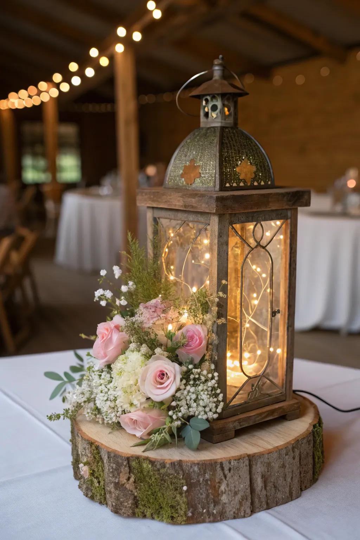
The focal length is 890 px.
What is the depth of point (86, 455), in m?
1.006
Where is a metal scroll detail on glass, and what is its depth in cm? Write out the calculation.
Position in the image: (257, 310)
Edge pixels: (251, 401), (259, 221)
Apparent size = √((259 - 251)² + (401 - 221)²) = 180 px
Real size ≈ 21.7 cm
Distance = focal length × real size / apparent size = 890 × 21.7 / 180 = 107.3 cm
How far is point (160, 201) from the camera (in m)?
1.072
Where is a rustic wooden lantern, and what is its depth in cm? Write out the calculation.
Position in the image: (235, 251)
Edge pixels: (216, 60), (262, 419)
Apparent size = √((262 - 216)² + (419 - 60)²) = 362 px
Real size ≈ 43.1 cm
Distance = focal length × real size / apparent size = 890 × 43.1 / 362 = 106.0 cm
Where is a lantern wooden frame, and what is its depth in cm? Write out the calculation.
Position in the image: (219, 237)
Edge pixels: (219, 192), (261, 420)
Apparent size = √((261 - 219)² + (420 - 192)²) = 232 px
Real size ≈ 27.0 cm
Distance = focal length × real size / apparent size = 890 × 27.0 / 232 = 103.6 cm
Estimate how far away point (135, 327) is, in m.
1.020
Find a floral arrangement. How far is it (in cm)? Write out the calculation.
Position in the image: (148, 358)
Edge pixels: (145, 450), (154, 239)
Apparent size = √((154 - 145)² + (450 - 239)²) = 211 px
Real size ≈ 24.1 cm
Distance = focal length × real size / apparent size = 890 × 24.1 / 211 = 101.7 cm
